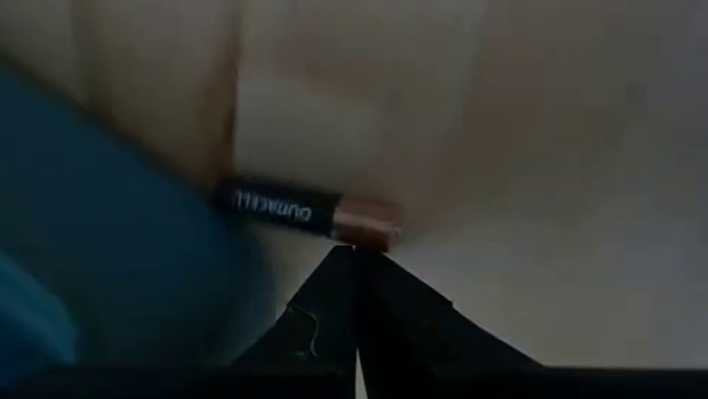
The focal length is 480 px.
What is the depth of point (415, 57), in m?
0.086
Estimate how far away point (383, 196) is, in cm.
10.3
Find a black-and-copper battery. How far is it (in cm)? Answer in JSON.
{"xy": [355, 219], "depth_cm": 10.3}
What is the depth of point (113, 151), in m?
0.114
